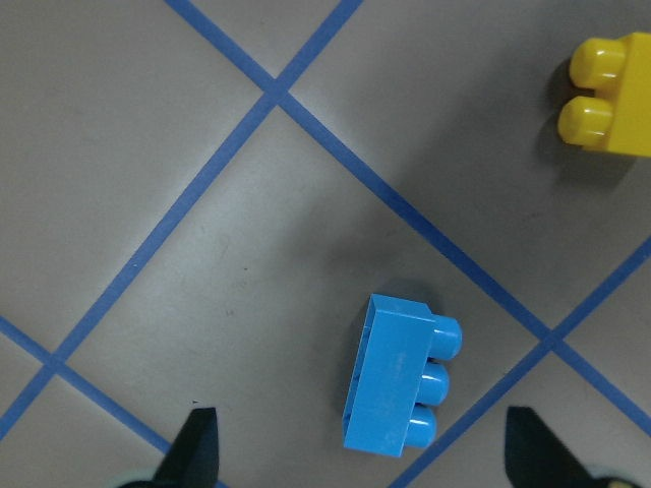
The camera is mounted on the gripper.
[request] what is distance between the spot at pixel <227, 285> and the spot at pixel <478, 404>
I need it in cm. Digits only.
[reply] 19.1
[request] Now find how far the spot at pixel <459, 256> is from the spot at pixel <329, 466>. I need it in cm. Digits only.
[reply] 17.6
[request] What's the spatial distance between the spot at pixel <585, 292> and the spot at pixel <47, 374> in cm? Digits only.
[reply] 36.6
[request] depth of the spot at pixel <459, 256>
I need it in cm. Digits only.
[reply] 30.4
[request] From the viewpoint of this shot, is the spot at pixel <478, 404> under 70 centimetres away? Write 1 for yes and 0 for no.
[reply] 1
